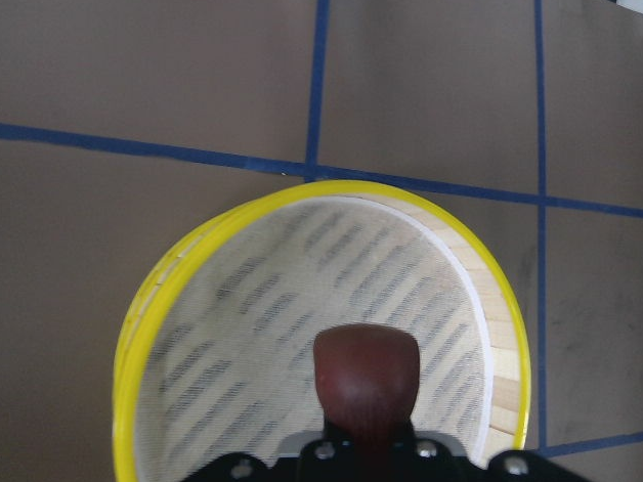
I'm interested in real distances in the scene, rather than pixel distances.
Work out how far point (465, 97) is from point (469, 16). about 0.079 m
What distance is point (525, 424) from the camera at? about 0.270 m
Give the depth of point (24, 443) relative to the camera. about 0.280 m
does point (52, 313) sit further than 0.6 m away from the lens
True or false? false
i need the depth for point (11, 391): about 0.280 m
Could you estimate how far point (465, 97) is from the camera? about 0.428 m
